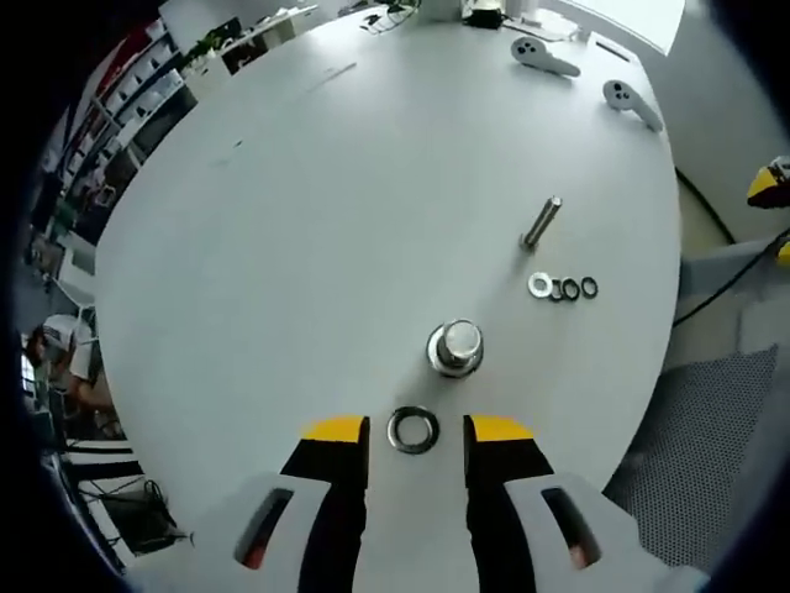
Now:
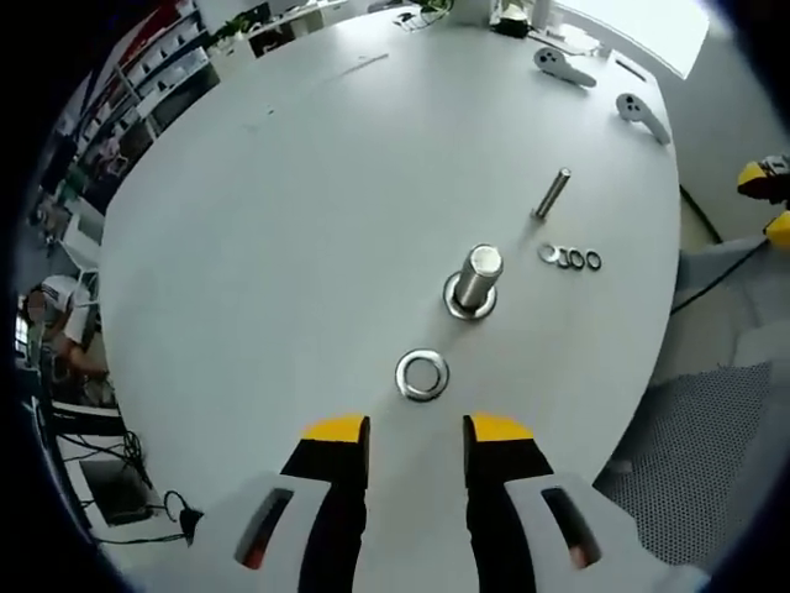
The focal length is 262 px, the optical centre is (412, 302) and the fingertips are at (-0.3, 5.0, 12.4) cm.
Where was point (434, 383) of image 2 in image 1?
[426, 436]
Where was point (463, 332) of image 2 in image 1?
[450, 386]
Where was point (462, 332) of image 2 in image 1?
[449, 386]
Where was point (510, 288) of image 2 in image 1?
[500, 324]
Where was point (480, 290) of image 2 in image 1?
[462, 360]
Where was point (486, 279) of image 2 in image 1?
[466, 357]
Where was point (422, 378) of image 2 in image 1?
[414, 433]
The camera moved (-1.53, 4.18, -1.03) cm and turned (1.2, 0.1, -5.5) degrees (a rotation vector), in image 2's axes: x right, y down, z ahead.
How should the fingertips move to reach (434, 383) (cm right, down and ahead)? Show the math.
In image 1: (426, 436)
Lens distortion: too large to triangulate
Depth ~ 17.3 cm
Right of the camera ~ 1.5 cm
Down from the camera ~ 5.6 cm
Offset = (right, down, depth) - fingertips = (1.5, 5.6, 17.3) - (-0.3, 5.0, 12.4) = (1.8, 0.6, 4.9) cm
Is that point where the fingertips would close? no
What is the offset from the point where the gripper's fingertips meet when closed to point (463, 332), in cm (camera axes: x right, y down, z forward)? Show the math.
In image 1: (450, 386)
Lens distortion: small
With the camera's turn undone = (450, 386) rotated by (-1.2, -0.1, 5.5) degrees = (441, 395)
Shift in y = 395 - 332 = 63 px
Pixels from centre = 395 - 302 = 93 px
Depth = (focal length * move down - pixels from centre * move ahead) / shift = (262 * 4.18 - 93 * (-1.03)) / 63 = (1095.16 - (-95.79)) / 63 = 1190.95 / 63 = 18.9 cm
Right of the camera = (x - centre x) * depth / focal length = (463 - 412) * 18.9 / 262 = 3.7 cm
Down from the camera = (y - centre y) * depth / focal length = (332 - 302) * 18.9 / 262 = 2.2 cm
Offset = (right, down, depth) - fingertips = (3.7, 2.2, 18.9) - (-0.3, 5.0, 12.4) = (4.0, -2.8, 6.5) cm
Is that point where the fingertips would close? no
